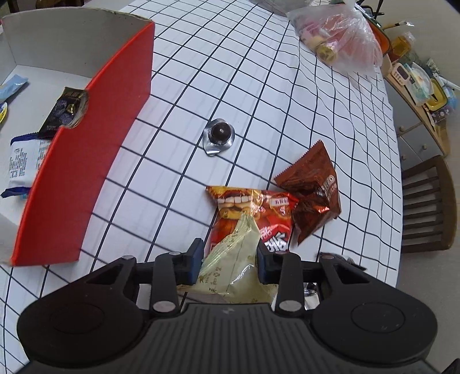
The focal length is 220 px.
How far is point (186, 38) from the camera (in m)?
0.275
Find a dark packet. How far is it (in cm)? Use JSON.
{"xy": [63, 109], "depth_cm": 16.0}
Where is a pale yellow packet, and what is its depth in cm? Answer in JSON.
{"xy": [230, 276], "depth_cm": 11.8}
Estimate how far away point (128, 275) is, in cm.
7.6
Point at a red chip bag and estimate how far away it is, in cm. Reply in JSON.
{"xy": [259, 213], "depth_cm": 20.2}
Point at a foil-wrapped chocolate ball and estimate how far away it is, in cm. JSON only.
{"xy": [220, 135], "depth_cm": 23.6}
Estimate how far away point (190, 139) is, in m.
0.232
